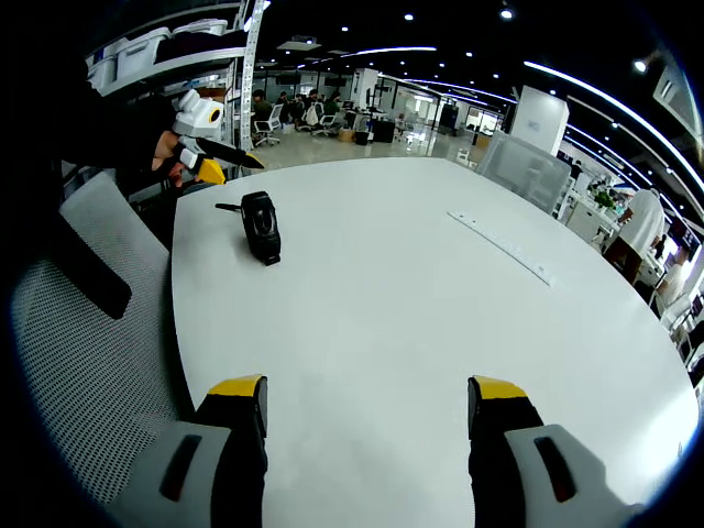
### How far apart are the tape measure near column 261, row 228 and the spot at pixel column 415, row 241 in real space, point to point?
~26.3 cm

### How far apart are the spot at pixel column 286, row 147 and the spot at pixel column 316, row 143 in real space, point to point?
~58.8 cm

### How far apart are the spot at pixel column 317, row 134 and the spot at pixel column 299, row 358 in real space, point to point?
~497.2 cm

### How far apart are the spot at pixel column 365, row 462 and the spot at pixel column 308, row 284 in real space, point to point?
~22.5 cm

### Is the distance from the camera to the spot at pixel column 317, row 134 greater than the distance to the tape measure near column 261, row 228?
yes

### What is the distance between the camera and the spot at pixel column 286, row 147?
~338.4 cm

